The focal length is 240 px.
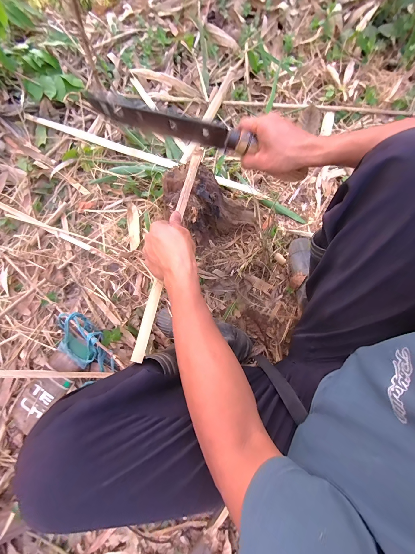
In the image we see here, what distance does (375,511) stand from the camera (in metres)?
0.15

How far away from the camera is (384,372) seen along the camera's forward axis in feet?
0.80

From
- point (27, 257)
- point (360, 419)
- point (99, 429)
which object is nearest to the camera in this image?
point (360, 419)

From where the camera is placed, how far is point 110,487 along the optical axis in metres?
0.25

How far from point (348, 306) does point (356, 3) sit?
1.30 m

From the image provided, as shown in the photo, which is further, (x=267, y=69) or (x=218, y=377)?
(x=267, y=69)

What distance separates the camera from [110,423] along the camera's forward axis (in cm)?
26.7

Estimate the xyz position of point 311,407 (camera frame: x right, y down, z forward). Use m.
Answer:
(0.149, 0.187, 0.341)

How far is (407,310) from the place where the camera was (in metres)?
0.30

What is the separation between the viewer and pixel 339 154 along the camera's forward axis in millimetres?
346

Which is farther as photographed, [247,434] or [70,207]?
[70,207]

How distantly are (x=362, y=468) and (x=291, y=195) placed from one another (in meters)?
0.72

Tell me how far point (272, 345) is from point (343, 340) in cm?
26.9

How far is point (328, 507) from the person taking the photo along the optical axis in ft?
0.58

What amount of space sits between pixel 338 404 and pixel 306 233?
527 mm

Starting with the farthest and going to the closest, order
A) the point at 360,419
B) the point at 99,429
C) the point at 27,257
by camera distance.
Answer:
the point at 27,257 > the point at 99,429 > the point at 360,419

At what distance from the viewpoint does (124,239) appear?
0.72 metres

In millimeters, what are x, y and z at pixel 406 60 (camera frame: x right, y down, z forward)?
(706, -767, 856)

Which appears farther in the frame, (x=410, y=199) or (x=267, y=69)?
(x=267, y=69)

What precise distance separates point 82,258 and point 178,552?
29.91 inches

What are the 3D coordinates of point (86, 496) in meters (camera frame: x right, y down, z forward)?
(-0.121, 0.219, 0.237)

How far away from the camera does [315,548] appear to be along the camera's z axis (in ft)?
0.51

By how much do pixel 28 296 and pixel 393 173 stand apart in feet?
2.66
